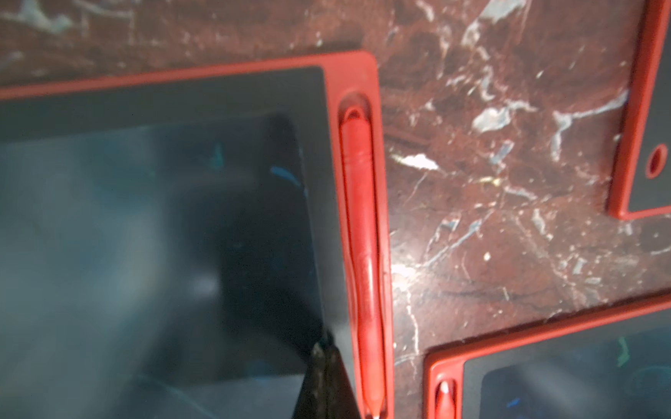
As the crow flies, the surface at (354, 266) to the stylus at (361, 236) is 1.1 cm.
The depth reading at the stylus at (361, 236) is 8.6 cm.
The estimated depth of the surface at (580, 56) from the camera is 8.7 cm.
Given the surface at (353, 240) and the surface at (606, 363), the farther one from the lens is the surface at (606, 363).
